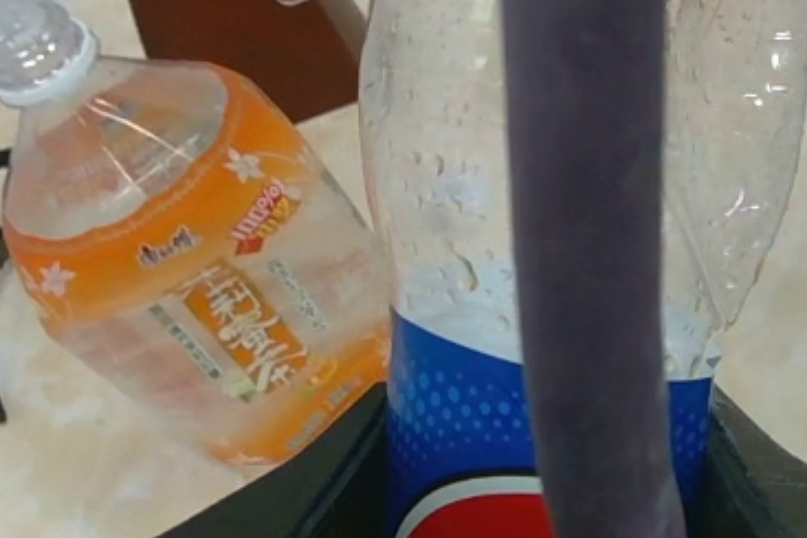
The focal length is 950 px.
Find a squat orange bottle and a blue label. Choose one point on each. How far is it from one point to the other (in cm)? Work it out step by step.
Squat orange bottle: pixel (185, 262), depth ≈ 29.2 cm
Blue label: pixel (456, 422), depth ≈ 10.5 cm
Difference in the image plane ≈ 10.2 cm
Depth difference = 29.2 − 10.5 = 18.7 cm
Straight-line distance = √(difference in the image plane² + depth difference²) = √(10.2² + 18.7²) = 21.3 cm
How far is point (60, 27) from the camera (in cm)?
25.9
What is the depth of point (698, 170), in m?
0.10
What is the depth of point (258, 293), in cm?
32.1
